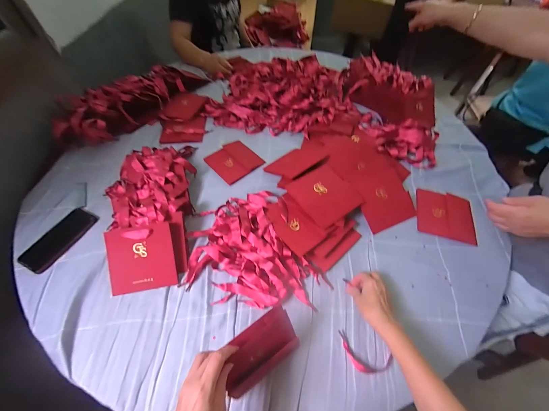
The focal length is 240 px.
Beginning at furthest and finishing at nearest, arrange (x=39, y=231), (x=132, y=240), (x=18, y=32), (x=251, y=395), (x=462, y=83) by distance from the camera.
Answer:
(x=462, y=83) > (x=18, y=32) > (x=39, y=231) > (x=132, y=240) > (x=251, y=395)

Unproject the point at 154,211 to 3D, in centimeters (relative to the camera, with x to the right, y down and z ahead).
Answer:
(-27.5, 1.3, 54.8)

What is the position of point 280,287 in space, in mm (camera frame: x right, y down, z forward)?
(12, 172, 500)

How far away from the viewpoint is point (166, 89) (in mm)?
864

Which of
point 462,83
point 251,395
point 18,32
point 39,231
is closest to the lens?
point 251,395

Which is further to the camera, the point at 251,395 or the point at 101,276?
the point at 101,276

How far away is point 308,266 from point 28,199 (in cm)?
76.6

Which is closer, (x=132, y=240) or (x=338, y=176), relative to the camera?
(x=132, y=240)

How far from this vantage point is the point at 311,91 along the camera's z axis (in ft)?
2.650

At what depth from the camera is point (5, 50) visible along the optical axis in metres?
0.629

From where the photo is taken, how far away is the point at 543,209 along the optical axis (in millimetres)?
424

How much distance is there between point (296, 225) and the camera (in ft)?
1.839

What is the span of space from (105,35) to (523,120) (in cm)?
182.6

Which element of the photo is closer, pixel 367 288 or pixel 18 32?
pixel 367 288

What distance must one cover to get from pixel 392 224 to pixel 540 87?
1087 millimetres

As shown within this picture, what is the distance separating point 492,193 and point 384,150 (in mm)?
306

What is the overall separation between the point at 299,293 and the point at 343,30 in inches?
92.93

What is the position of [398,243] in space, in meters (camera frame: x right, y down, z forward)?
(0.300, 0.093, 0.579)

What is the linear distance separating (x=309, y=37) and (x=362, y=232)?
1.919 m

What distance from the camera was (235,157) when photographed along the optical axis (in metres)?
0.735

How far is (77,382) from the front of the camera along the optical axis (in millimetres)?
432

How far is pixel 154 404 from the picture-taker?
412 mm

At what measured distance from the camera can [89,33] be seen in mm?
859
